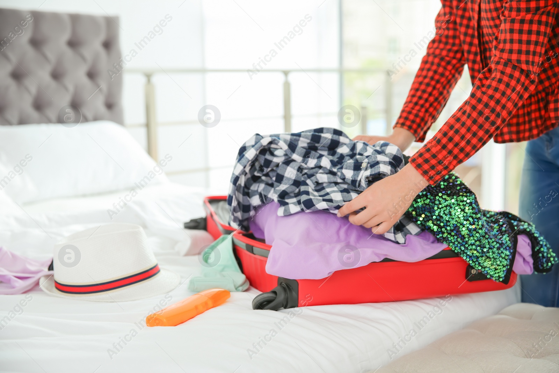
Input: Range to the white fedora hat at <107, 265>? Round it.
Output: Approximately 1.3 m
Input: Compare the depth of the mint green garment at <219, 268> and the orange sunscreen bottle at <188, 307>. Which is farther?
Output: The mint green garment
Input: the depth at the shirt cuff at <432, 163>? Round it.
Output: Approximately 1.3 m
